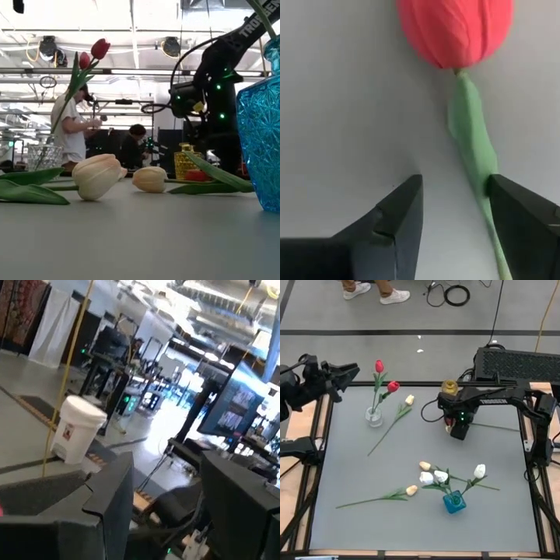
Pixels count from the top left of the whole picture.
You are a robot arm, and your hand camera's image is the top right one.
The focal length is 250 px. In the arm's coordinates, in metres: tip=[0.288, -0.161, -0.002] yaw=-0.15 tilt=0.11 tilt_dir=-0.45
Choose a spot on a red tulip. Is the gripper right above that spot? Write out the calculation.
Red tulip: at (456, 31)
Spot straight below the gripper: (456, 181)
Error right in the image ≈ -0.005 m
Error up in the image ≈ 0.061 m
Image right, in the arm's axes = (cos(yaw), sin(yaw)) = (cos(-0.15), sin(-0.15)) = (0.989, -0.149)
Image up, in the arm's axes = (-sin(yaw), cos(yaw)) = (0.149, 0.989)
Move = error right · image right + error up · image up = -0.005 · (0.989, -0.149) + 0.061 · (0.149, 0.989) = (0.004, 0.061) m
New position = tip + move = (0.288, -0.161) + (0.004, 0.061) = (0.292, -0.100) m
Distance to move = √(0.004² + 0.061²) = 0.061 m
Lined up (within 0.02 m)? 0.061 ≥ 0.02, so no
